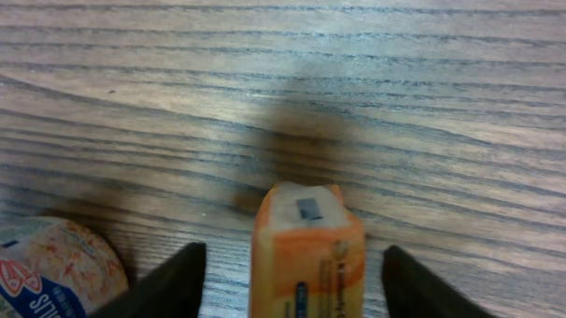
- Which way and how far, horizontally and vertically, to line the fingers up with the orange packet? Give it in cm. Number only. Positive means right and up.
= (0.3, 2.3)
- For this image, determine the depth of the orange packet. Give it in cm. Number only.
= 6.7
